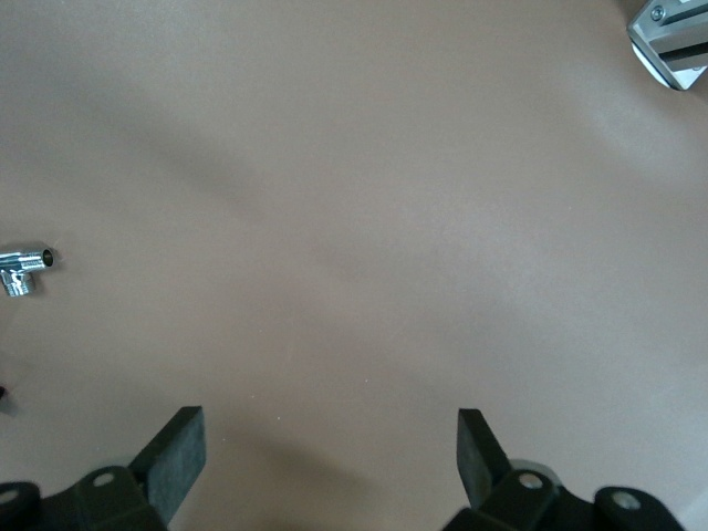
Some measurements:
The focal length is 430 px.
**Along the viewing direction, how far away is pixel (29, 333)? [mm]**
375 mm

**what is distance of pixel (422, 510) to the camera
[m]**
0.489 m

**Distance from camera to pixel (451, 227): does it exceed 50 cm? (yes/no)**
no

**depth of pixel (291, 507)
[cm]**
46.5 cm

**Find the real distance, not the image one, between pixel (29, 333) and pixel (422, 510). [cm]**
44.1 cm

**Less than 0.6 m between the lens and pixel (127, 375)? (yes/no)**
yes

